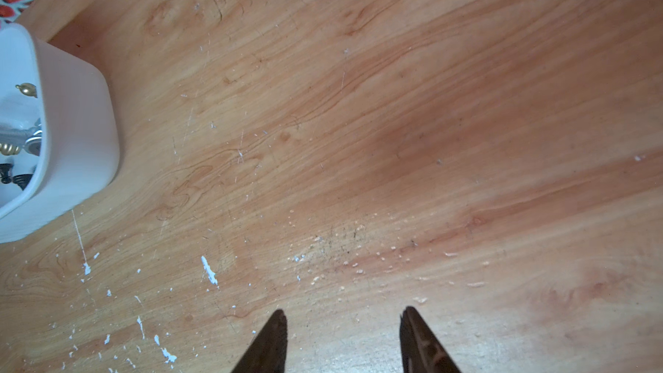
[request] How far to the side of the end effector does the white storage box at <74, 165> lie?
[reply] 10.0 in to the left
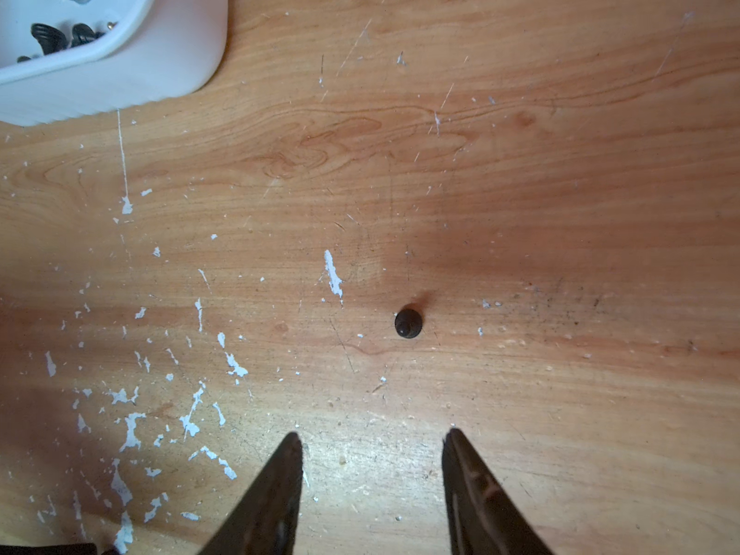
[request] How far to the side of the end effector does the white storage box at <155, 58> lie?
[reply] 5.0 in to the left
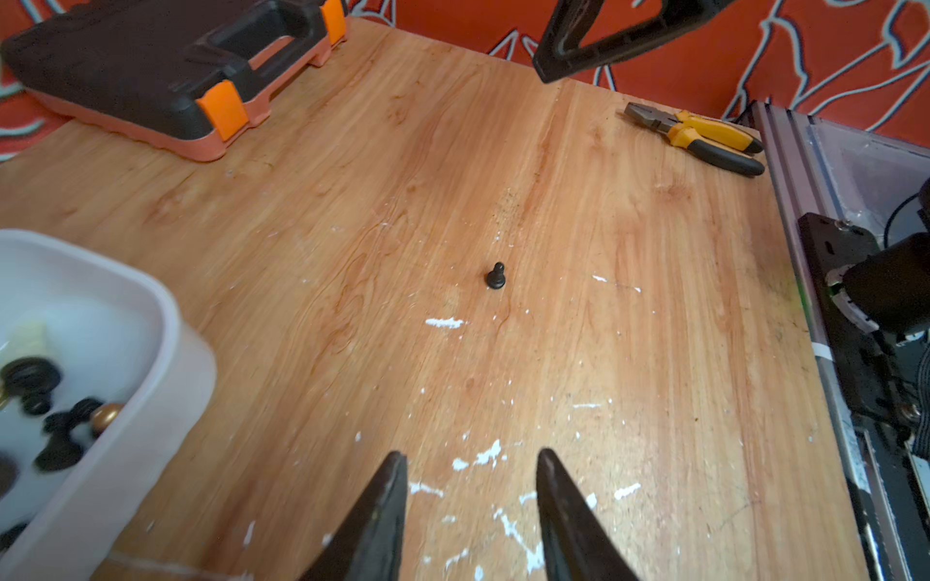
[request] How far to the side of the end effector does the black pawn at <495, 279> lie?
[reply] 0.8 in to the right
